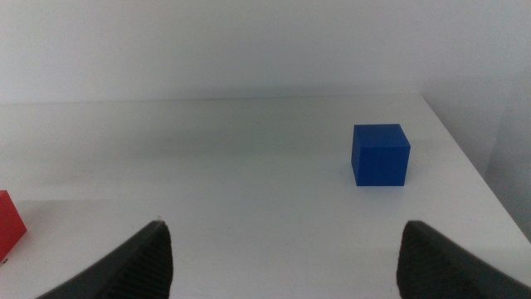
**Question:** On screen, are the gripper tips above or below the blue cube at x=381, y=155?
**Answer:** below

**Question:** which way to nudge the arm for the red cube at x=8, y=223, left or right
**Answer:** left

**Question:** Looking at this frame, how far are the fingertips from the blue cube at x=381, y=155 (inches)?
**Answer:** ~11.7 inches

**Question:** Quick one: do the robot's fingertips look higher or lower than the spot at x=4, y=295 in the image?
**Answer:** higher

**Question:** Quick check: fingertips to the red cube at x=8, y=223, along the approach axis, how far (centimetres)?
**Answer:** ~20.1 centimetres

